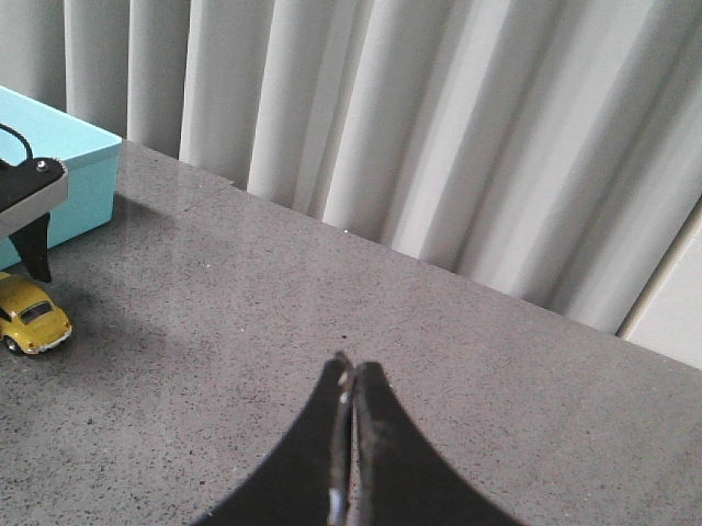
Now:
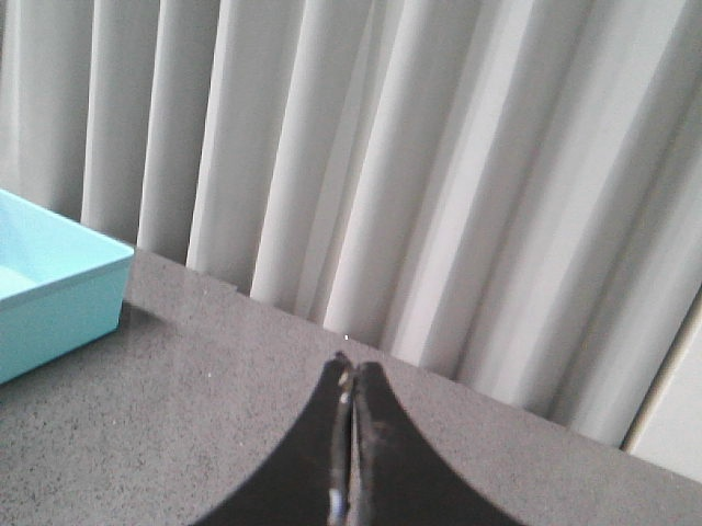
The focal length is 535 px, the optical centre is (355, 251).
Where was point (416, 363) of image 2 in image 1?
[416, 255]
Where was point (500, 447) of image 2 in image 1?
[498, 333]
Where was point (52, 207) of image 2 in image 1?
[32, 95]
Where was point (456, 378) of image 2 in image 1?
[457, 267]
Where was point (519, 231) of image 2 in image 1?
[527, 116]
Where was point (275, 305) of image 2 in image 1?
[273, 199]
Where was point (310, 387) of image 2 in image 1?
[310, 278]
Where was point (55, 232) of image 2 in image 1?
[37, 120]
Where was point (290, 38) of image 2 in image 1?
out of view
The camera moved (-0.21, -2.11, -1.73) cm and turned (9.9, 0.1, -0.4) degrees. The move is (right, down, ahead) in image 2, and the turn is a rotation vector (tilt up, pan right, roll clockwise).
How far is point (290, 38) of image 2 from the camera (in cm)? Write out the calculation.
Match in image 1: out of view, so can't triangulate
Depth: about 70.3 cm
